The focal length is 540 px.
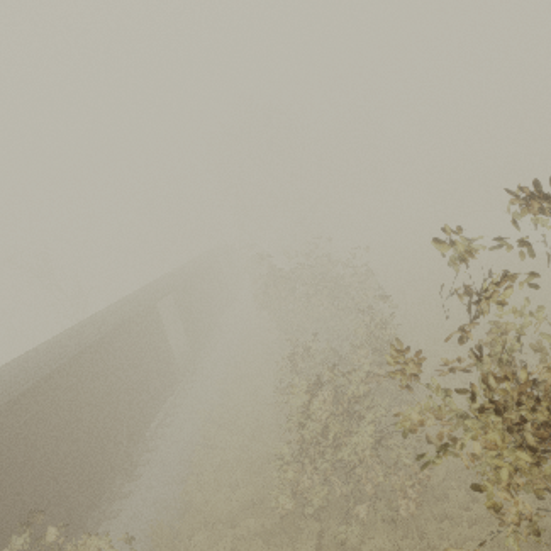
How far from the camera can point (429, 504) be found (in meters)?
12.7

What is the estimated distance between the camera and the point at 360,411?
42.7ft

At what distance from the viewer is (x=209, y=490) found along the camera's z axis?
630 inches

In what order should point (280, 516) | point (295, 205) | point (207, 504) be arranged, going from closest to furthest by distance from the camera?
point (280, 516), point (207, 504), point (295, 205)

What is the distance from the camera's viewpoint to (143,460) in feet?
61.1

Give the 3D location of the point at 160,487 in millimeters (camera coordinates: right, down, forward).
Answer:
(-3588, 6569, 16661)

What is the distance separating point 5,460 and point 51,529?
2521 mm

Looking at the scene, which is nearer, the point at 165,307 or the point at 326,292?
the point at 326,292

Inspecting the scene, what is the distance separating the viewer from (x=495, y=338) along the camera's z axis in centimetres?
614

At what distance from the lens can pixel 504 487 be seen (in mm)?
4799

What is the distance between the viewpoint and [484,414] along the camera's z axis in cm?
496

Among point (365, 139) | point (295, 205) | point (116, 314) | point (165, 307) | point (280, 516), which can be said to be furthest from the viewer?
point (365, 139)

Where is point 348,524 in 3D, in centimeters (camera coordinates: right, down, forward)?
(161, 558, 1215)

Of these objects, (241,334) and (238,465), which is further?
(241,334)

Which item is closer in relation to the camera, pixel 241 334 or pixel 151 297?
pixel 151 297

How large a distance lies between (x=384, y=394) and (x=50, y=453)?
29.7ft
